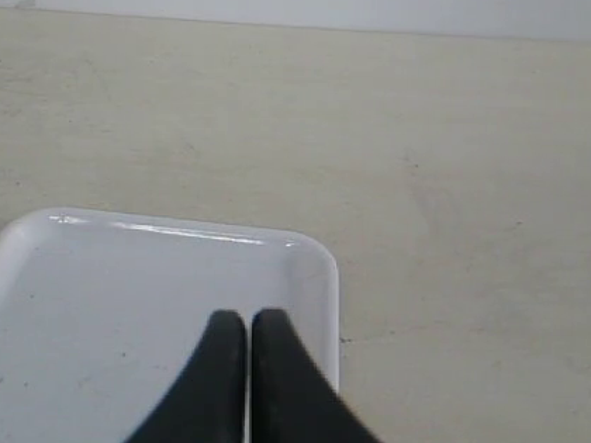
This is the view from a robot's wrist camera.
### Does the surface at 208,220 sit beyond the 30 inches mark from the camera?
no

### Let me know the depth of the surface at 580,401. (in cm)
~35.4 centimeters

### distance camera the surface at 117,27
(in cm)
~63.2 centimeters

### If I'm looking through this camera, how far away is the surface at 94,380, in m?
~0.335 meters

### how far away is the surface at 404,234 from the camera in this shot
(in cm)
~43.8 centimeters

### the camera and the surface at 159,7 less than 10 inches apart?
no

